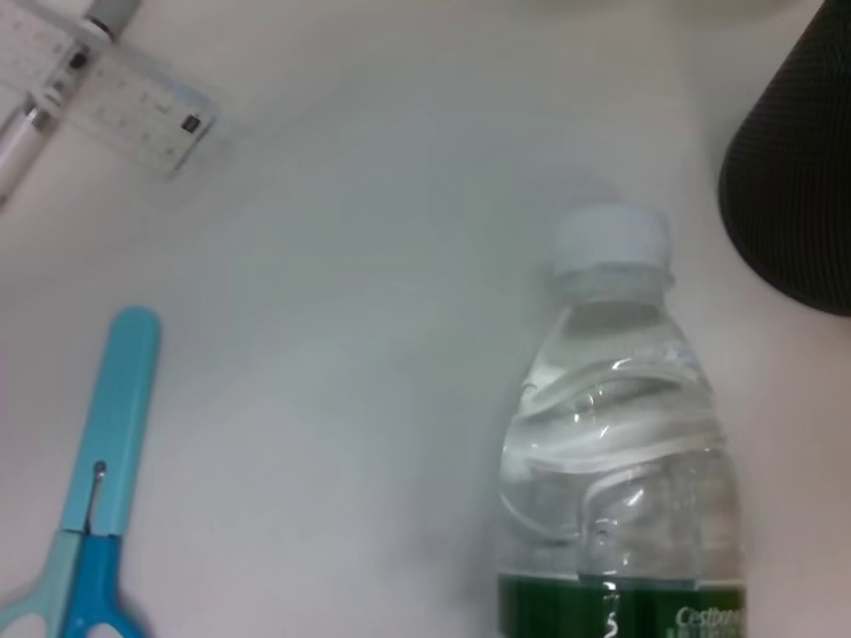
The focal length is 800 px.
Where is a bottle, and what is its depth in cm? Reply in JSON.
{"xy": [618, 521], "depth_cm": 19.0}
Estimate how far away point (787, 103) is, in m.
0.21
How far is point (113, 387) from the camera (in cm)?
24.4
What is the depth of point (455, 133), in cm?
26.6
